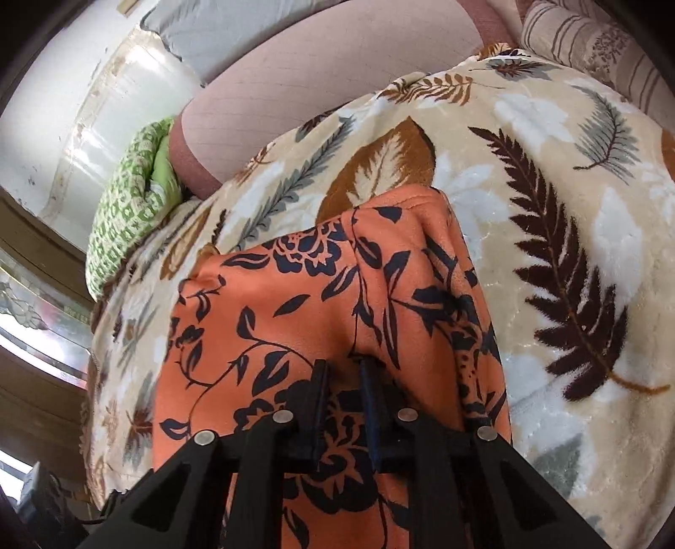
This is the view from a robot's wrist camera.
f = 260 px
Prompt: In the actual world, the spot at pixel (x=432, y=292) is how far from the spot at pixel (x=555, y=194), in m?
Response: Approximately 0.120 m

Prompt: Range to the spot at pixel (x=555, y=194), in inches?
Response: Approximately 4.6 in

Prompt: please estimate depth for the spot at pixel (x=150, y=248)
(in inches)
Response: Approximately 18.1 in

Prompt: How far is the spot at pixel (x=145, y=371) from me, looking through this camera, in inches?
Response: Approximately 11.2 in

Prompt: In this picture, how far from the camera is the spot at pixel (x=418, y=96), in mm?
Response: Approximately 250 mm

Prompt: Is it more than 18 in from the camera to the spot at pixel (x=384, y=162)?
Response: Nope

